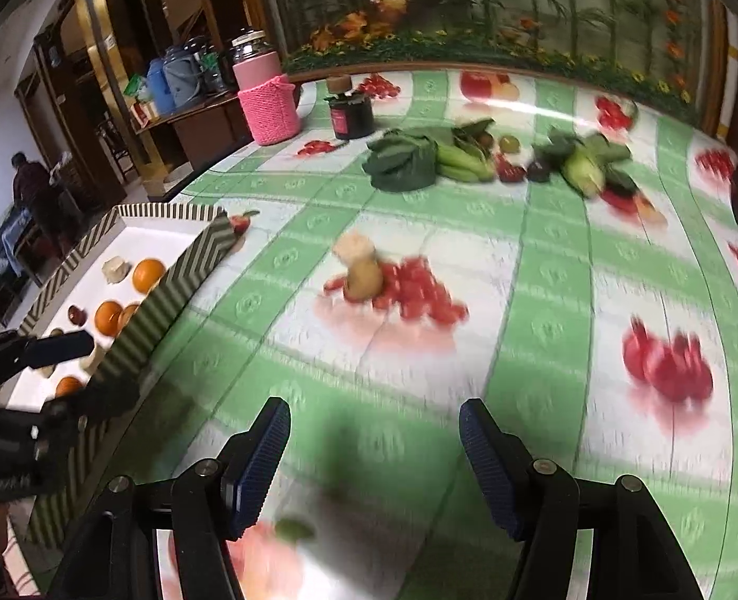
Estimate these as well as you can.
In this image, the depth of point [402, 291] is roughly 8 inches.
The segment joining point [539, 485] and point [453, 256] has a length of 7 inches.
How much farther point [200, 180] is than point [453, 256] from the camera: 7 inches.
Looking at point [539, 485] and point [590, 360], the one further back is point [590, 360].
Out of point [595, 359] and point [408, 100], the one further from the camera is point [408, 100].
